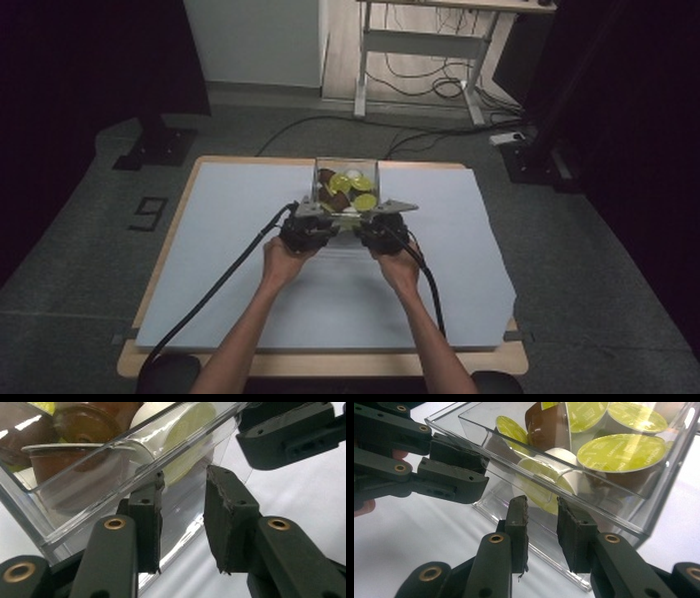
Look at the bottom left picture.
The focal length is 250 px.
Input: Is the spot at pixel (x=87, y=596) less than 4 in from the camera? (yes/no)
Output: yes
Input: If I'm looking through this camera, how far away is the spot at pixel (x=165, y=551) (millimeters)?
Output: 179 mm
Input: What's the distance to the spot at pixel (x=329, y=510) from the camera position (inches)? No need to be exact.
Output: 8 in
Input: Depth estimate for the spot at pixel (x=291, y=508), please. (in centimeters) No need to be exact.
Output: 21 cm
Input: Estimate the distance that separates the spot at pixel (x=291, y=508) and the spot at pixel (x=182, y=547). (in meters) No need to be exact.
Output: 0.10 m
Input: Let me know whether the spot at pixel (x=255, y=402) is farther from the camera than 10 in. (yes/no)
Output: no
